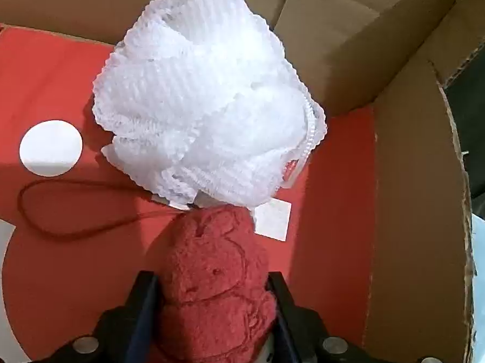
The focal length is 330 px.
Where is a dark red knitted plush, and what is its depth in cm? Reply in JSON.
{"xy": [217, 314], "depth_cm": 9.0}
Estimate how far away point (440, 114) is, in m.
0.103
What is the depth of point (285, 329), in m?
0.082
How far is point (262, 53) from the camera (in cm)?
10.6
